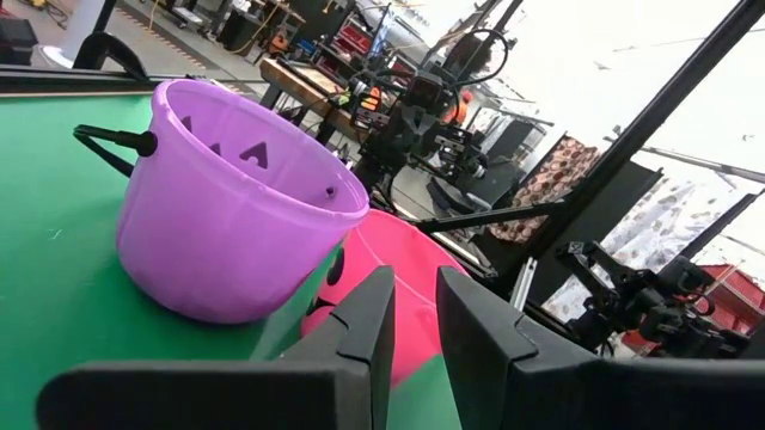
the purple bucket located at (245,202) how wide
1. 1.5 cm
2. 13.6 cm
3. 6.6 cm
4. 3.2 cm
2. 13.6 cm
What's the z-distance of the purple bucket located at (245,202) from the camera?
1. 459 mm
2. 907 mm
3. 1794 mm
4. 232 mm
4. 232 mm
